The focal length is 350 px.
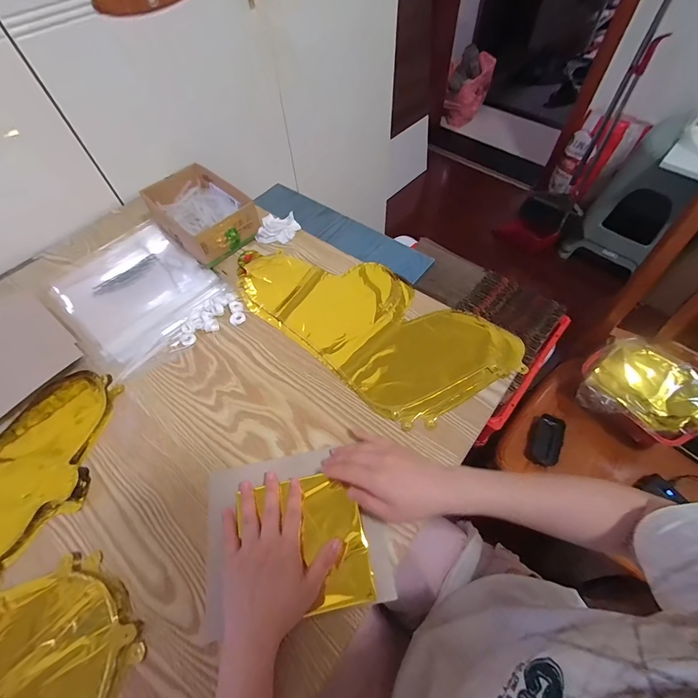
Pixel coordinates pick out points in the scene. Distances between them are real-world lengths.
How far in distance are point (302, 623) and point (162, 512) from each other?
0.20 metres

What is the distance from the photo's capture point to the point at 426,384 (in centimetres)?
47.2

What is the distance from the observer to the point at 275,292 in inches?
22.75

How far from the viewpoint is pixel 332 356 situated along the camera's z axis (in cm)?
50.7

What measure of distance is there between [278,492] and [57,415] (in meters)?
0.35

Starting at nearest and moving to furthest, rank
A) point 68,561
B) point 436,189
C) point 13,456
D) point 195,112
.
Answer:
point 68,561
point 13,456
point 195,112
point 436,189

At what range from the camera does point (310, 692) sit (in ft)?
1.05

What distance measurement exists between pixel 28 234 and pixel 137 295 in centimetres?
33.8

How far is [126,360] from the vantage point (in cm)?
51.4

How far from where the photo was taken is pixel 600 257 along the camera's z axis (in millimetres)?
1585

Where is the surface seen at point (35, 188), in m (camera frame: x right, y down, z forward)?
(-0.603, -0.309, 0.669)

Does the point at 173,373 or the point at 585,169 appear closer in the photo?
the point at 173,373

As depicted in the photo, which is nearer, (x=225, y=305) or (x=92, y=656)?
(x=92, y=656)

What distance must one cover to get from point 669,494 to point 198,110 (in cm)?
136.8

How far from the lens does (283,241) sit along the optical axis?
634 mm

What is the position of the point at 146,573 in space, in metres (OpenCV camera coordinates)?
(-0.216, 0.241, 0.372)

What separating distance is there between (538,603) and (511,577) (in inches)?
1.44

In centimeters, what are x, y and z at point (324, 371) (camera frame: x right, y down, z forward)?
(-3.5, 3.2, 49.5)

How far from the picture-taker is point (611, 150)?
1428mm

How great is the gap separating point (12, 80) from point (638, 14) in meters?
2.09

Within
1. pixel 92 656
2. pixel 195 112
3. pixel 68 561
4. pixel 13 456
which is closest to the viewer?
pixel 92 656

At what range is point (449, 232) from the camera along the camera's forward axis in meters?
2.13

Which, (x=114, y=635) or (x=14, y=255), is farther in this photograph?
(x=14, y=255)
